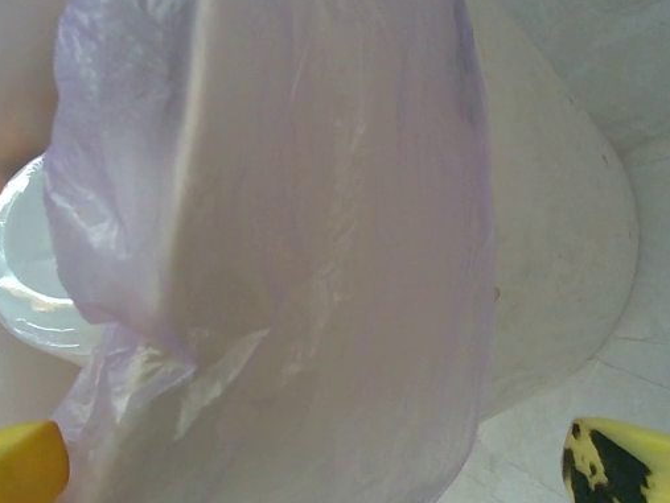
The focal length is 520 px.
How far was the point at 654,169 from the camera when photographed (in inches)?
11.51

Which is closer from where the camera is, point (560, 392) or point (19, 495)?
point (19, 495)

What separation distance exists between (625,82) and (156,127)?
12.27 inches

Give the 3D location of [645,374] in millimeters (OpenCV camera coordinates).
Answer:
(166, 66, 286)

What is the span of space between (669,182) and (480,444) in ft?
0.630

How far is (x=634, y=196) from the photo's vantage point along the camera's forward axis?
0.298 metres

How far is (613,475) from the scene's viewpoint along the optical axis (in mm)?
82

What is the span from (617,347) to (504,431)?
0.284 ft

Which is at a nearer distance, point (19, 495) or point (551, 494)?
point (19, 495)

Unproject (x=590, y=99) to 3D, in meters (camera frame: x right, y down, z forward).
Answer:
(0.153, -0.091, 0.318)

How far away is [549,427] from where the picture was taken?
31.6 cm

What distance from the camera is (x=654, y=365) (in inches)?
11.17

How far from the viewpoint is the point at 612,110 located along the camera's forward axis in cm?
30.9

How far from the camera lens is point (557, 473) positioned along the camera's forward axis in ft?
1.017

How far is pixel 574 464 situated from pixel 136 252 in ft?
0.271

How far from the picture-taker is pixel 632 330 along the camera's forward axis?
11.50 inches
